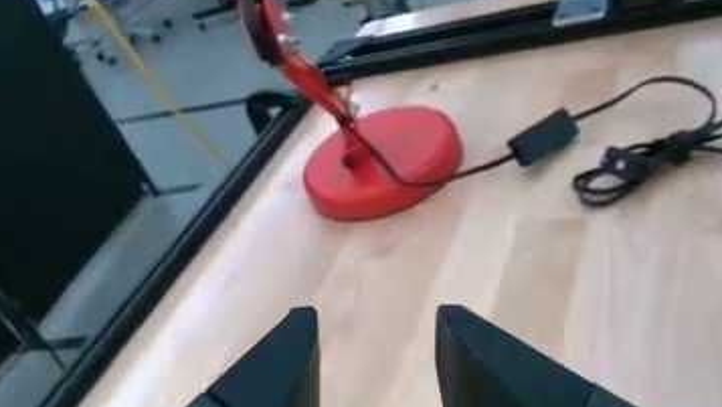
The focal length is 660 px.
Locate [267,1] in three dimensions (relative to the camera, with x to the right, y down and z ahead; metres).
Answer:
(-0.051, -0.108, 0.350)

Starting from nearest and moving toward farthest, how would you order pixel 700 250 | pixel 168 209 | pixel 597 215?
1. pixel 700 250
2. pixel 597 215
3. pixel 168 209

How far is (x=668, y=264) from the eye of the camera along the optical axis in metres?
0.416

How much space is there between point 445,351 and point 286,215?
1.741 ft

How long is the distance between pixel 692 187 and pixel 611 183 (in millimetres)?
52

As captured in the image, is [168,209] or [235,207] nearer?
[235,207]

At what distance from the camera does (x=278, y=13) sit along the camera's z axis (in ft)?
1.196

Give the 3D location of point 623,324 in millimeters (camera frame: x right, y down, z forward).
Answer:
(152, 71, 391)

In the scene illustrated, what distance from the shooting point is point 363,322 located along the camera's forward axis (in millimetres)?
467

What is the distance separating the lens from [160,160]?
10.941ft

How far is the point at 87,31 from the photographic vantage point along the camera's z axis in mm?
5607

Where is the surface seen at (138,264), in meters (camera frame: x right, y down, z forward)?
(-0.891, 0.242, 2.547)

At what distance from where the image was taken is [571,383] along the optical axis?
7.7 cm

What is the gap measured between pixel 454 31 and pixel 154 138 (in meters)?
3.098

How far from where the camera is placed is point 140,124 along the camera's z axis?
3.883m

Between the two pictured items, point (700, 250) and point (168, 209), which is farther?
point (168, 209)

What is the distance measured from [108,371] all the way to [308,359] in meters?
0.495

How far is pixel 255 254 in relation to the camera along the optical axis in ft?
1.924

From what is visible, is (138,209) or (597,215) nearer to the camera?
(597,215)

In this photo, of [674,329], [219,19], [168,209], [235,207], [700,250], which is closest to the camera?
[674,329]

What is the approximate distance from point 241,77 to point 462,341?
398.5 centimetres

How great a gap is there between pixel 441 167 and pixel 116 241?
8.167 ft

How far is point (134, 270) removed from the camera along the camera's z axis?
250.8cm
